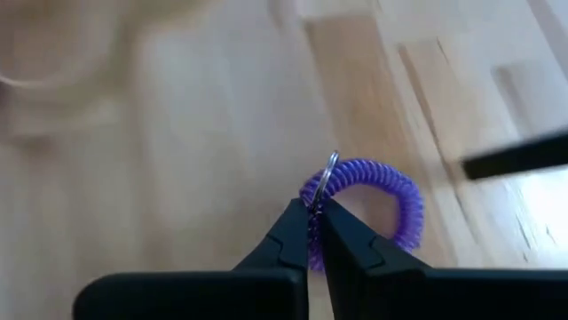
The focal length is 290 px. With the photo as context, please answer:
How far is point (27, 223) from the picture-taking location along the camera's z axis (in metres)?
0.102

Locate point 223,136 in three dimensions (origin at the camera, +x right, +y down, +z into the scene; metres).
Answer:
(-0.028, -0.010, 0.119)

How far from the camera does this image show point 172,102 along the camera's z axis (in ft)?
0.393

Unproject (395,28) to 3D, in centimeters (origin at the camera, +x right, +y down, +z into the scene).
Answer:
(5.3, -6.6, 14.4)

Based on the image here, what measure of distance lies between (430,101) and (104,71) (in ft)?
0.480

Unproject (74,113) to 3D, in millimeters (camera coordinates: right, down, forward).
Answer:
(-85, -18, 113)

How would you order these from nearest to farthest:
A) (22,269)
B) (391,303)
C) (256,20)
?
(391,303) → (22,269) → (256,20)

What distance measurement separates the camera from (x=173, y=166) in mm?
114

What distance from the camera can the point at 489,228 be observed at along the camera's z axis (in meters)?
0.126

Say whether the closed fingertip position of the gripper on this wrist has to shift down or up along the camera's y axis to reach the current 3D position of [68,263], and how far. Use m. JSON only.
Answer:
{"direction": "down", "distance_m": 0.018}

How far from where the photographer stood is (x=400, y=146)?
0.425ft

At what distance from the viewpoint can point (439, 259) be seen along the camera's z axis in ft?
0.392

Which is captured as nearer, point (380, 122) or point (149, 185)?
point (149, 185)

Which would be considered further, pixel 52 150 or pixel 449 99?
pixel 449 99

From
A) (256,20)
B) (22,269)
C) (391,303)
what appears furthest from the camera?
(256,20)

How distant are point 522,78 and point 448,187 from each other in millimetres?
77

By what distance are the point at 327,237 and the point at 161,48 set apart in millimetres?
105

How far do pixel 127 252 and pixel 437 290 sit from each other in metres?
0.105

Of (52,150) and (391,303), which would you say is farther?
(52,150)

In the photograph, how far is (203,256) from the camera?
0.107 m

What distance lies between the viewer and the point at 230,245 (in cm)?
11.0

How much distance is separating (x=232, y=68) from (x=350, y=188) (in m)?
0.073

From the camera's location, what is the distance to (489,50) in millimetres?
150

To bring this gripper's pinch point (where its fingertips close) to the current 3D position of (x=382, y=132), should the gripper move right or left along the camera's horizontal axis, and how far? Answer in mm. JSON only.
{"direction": "right", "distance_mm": 31}

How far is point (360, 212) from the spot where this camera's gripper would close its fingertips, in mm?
22

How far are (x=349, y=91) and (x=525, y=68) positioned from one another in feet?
0.329

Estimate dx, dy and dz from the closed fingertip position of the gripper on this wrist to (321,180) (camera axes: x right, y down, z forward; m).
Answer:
(0.001, -0.011, -0.004)
